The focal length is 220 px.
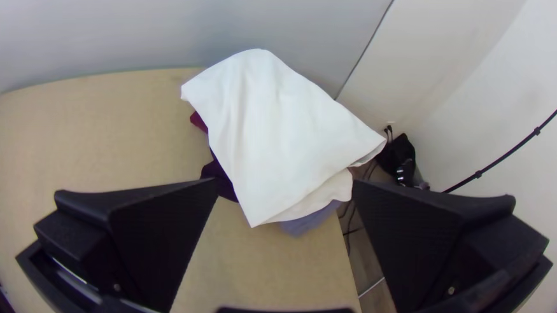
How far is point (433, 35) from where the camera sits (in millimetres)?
606

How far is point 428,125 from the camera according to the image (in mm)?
1363

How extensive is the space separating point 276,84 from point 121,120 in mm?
354

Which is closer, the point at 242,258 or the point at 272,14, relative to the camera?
the point at 242,258

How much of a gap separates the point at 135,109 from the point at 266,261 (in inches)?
16.40

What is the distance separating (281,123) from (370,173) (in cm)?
144.1

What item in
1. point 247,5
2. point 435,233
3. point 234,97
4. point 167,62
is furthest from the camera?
point 167,62

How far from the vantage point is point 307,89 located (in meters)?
0.334

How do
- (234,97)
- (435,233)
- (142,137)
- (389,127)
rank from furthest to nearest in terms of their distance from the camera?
(389,127) → (142,137) → (234,97) → (435,233)

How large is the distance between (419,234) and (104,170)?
481 millimetres

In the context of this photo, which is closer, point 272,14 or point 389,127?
point 272,14

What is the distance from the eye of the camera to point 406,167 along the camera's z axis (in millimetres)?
1484

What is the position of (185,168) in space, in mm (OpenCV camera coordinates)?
(-174, 27, 386)

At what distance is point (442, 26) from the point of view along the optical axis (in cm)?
56.2

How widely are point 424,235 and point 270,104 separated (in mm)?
291

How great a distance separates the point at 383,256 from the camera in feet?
0.248

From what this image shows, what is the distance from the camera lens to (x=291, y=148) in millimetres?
302

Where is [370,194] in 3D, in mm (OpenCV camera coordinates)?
(39, 18, 88)

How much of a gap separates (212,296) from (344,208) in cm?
123.3

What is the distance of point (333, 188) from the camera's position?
12.39 inches

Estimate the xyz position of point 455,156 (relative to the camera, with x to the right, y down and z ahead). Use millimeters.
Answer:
(1262, 44, 1193)

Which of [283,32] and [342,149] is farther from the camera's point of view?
[283,32]

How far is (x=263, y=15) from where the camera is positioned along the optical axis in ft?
1.562
